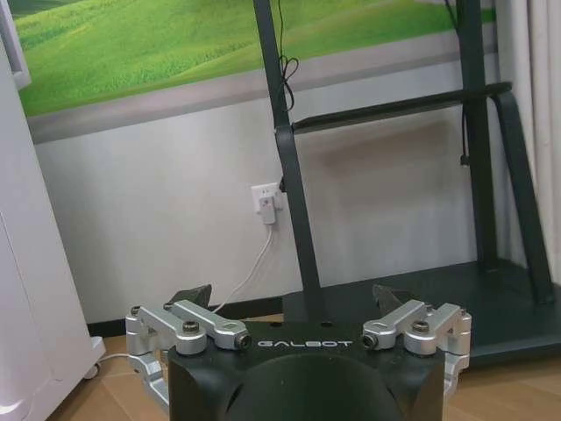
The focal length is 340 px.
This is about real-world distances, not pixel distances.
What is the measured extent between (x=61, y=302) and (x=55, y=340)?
0.091 metres

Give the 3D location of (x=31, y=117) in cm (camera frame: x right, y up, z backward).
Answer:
(-76.8, 30.1, -106.3)

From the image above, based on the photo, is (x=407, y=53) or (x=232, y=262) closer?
(x=407, y=53)

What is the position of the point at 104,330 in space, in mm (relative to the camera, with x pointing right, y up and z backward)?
(-602, -410, -1196)

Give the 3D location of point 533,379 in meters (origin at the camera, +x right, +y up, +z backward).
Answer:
(0.520, -0.335, -0.686)

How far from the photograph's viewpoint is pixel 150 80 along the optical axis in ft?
3.385

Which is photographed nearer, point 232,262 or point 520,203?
point 520,203

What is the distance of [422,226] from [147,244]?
89.7 cm

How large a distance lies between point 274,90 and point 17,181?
643 mm

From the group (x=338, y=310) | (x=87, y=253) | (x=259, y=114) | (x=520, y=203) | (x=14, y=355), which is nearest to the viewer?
(x=14, y=355)

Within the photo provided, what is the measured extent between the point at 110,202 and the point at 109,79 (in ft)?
1.252

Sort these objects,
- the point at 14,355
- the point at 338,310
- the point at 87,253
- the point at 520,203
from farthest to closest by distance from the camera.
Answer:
the point at 87,253 > the point at 338,310 > the point at 520,203 > the point at 14,355

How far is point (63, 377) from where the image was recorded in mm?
808

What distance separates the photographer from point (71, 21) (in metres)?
1.007

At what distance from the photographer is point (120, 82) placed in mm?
1036

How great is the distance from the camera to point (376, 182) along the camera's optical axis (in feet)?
3.491

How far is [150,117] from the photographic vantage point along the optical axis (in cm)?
105.4

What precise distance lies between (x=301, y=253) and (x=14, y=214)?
0.641m

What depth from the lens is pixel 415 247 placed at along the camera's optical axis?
3.604 feet

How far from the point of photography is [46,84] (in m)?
1.045

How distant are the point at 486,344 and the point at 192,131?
93.7 cm

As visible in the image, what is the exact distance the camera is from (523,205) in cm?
77.7

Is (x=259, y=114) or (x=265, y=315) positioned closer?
(x=259, y=114)
